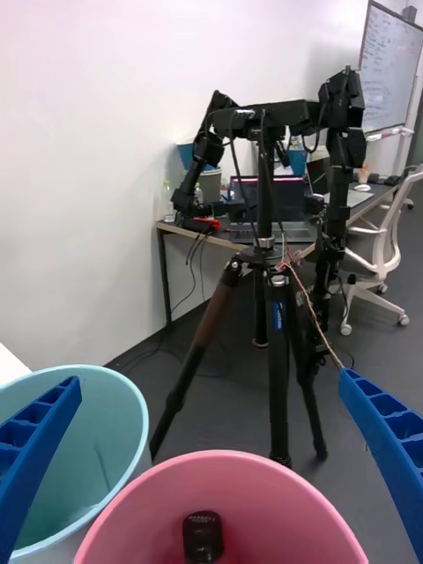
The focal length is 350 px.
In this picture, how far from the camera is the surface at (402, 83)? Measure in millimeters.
about 3393 millimeters
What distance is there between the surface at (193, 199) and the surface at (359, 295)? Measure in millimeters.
about 1753 millimeters
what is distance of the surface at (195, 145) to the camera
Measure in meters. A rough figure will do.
about 0.79 meters
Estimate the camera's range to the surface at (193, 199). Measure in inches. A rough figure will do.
about 33 inches
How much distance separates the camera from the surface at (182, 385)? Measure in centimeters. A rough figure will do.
about 89 centimeters
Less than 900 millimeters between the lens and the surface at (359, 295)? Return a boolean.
false
